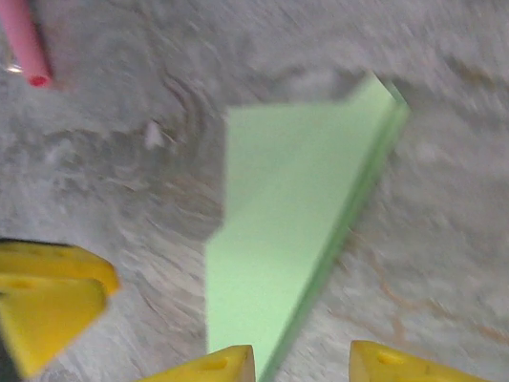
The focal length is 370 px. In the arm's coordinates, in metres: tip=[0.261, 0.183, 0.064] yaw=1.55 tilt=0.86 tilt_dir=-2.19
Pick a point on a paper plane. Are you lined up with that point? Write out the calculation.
Paper plane: at (287, 209)
Spot straight below the gripper: (400, 320)
Offset right in the picture ≈ -0.052 m
Offset up in the picture ≈ 0.040 m
Picture right, in the arm's axes = (cos(yaw), sin(yaw)) = (cos(1.55), sin(1.55)) = (0.021, 1.000)
Picture up, in the arm's axes = (-sin(yaw), cos(yaw)) = (-1.000, 0.021)
Move = offset right × picture right + offset up × picture up = -0.052 × (0.021, 1.000) + 0.040 × (-1.000, 0.021) = (-0.041, -0.051) m
New position = tip + move = (0.261, 0.183) + (-0.041, -0.051) = (0.220, 0.132) m
Length of the move = √((-0.041)² + (-0.051)²) = 0.065 m
Lined up (within 0.02 m)? 0.065 ≥ 0.02, so no
